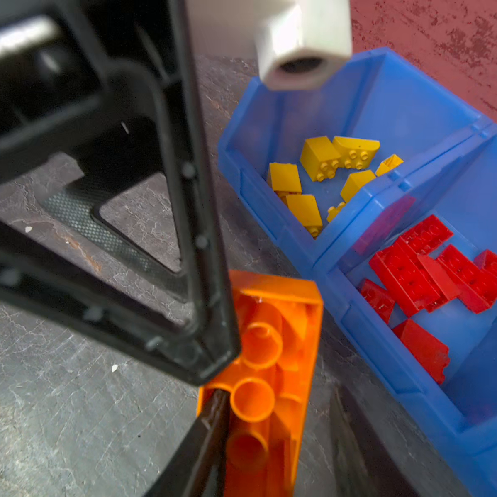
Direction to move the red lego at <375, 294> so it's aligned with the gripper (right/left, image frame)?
left
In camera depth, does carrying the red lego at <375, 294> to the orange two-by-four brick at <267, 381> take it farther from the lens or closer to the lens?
closer
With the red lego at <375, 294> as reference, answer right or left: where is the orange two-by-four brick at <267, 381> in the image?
left
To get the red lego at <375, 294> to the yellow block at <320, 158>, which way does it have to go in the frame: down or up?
up
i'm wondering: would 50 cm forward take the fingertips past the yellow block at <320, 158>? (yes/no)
yes
